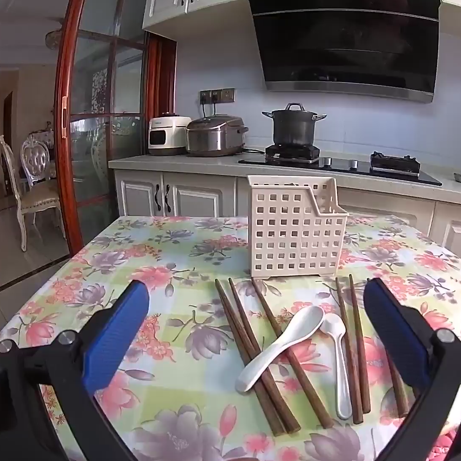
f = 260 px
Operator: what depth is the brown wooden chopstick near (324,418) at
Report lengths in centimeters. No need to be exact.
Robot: 16
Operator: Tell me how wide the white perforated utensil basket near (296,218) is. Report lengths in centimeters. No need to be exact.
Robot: 14
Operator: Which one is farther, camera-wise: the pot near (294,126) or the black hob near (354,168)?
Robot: pot
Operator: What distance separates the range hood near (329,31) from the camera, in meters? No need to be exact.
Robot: 0.99
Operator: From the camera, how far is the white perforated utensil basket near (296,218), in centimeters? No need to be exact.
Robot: 37
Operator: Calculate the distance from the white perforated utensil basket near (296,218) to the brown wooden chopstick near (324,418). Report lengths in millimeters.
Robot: 262
